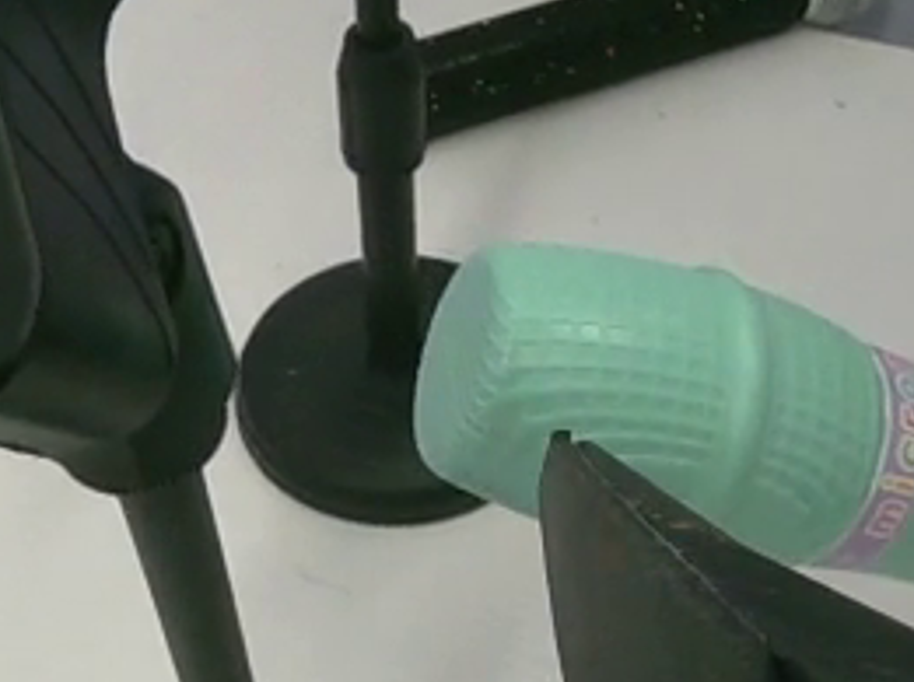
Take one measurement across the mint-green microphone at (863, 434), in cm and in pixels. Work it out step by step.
True size ~ 3.3 cm
Endpoints: (837, 567), (880, 351)
Size in pixels = sqrt((880 - 837)**2 + (567 - 351)**2) = 220 px
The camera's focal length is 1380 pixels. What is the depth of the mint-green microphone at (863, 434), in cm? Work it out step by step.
Distance = focal length * true size / size in pixels = 1380 * 3.3 / 220 = 20.7 cm
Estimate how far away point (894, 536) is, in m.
0.20
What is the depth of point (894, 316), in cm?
47.5
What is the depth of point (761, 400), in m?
0.19
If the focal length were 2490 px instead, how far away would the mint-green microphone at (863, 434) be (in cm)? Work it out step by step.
Distance = focal length * true size / size in pixels = 2490 * 3.3 / 220 = 37.4 cm
